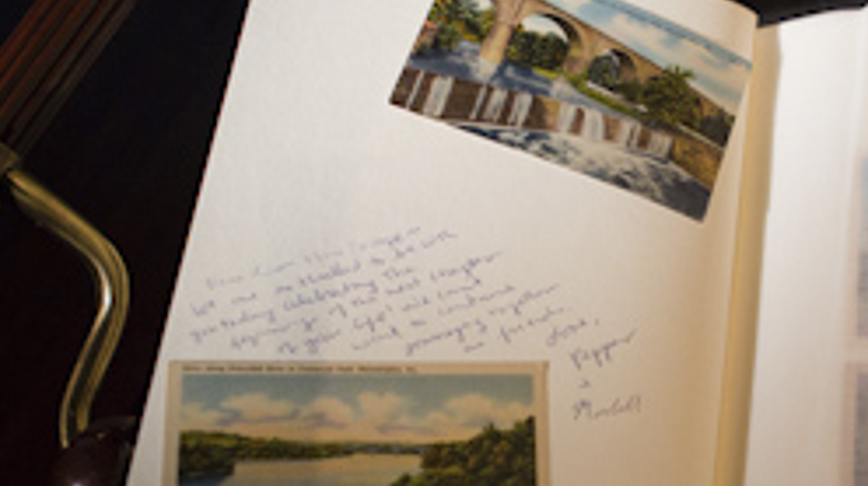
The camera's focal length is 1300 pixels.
Tell me the distance from the viewpoint to the book page at [453, 312]. Use cm. It's about 49.8 centimeters away.
How far does the lake landscape postcard at [355, 480] lie from the point of view of this shot? Use cm. About 47.5 centimeters.
how far between the surface at [477, 442] and the lake landscape postcard at [355, 480]
Use cm. 4.7 centimeters
How far away from the viewer does the bridge postcard at [575, 78] sit? Use cm. Close to 53.1 centimeters.
Camera-to-surface at [306, 22] range? Use cm. The surface at [306, 22] sits about 53.6 centimeters away.
What's the range from the camera to the surface at [495, 169]? Use cm. Maybe 51.9 centimeters.
